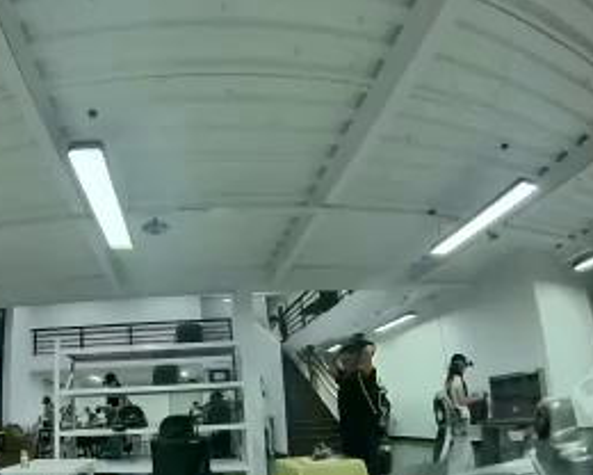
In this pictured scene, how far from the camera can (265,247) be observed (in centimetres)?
400.3

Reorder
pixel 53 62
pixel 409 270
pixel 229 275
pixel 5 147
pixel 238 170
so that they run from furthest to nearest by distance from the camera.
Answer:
pixel 409 270 → pixel 229 275 → pixel 238 170 → pixel 5 147 → pixel 53 62

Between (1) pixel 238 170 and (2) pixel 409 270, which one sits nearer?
(1) pixel 238 170

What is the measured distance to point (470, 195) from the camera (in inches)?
141.41

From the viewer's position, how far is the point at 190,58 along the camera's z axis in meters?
1.83

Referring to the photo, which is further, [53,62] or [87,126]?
[87,126]

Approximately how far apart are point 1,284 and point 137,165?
2833 millimetres

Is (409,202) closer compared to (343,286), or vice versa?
(409,202)

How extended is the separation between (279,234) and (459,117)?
1.96m

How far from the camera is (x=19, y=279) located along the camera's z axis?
3325mm

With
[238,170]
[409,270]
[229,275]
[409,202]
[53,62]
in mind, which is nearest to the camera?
[53,62]

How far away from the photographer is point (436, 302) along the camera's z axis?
593.3 cm

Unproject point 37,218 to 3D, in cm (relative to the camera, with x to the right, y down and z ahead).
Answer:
(-215.0, -31.3, 248.9)

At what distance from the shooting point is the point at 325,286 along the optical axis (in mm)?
4626

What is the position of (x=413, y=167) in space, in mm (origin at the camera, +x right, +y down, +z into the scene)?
(975, -593, 3101)

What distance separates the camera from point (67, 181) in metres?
2.00

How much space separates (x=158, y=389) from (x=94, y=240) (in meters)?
1.56

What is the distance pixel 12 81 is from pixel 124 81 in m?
0.61

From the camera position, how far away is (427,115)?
8.399ft

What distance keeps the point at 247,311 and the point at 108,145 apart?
2.61 meters

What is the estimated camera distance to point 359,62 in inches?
82.94

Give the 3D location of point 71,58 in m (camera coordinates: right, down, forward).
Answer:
(-1.050, -1.021, 1.563)

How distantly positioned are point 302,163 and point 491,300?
3.83 meters
